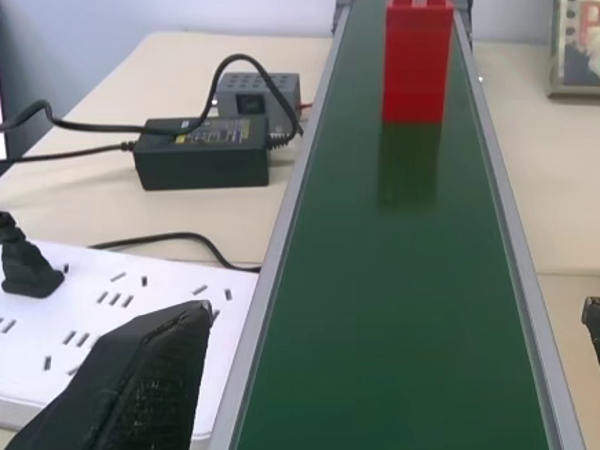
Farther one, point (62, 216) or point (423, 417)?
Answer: Of point (62, 216) and point (423, 417), the more remote from the camera is point (62, 216).
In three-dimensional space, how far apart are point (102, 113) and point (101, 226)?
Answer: Straight-line distance, point (102, 113) to point (101, 226): 18.0 cm.
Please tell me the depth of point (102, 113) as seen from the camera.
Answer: Point (102, 113) lies at roughly 49.9 cm from the camera.
